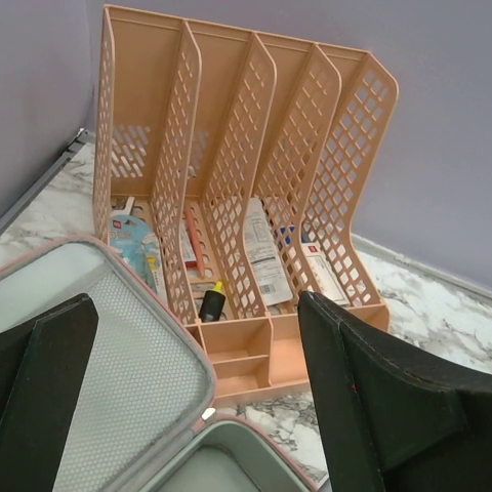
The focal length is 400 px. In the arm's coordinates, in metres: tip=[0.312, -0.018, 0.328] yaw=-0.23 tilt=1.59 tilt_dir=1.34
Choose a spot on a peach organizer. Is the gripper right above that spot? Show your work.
Peach organizer: at (219, 117)
Spot straight below the gripper: (129, 460)
Offset right in the picture ≈ 0.056 m
Offset up in the picture ≈ 0.387 m
Picture right, in the arm's axes = (cos(yaw), sin(yaw)) = (cos(-0.23), sin(-0.23)) = (0.974, -0.228)
Picture up, in the arm's axes = (-sin(yaw), cos(yaw)) = (0.228, 0.974)
Move = offset right × picture right + offset up × picture up = 0.056 × (0.974, -0.228) + 0.387 × (0.228, 0.974) = (0.143, 0.364) m
New position = tip + move = (0.312, -0.018) + (0.143, 0.364) = (0.455, 0.346) m
Distance to move = √(0.143² + 0.364²) = 0.391 m
Lined up (within 0.02 m)? 0.391 ≥ 0.02, so no
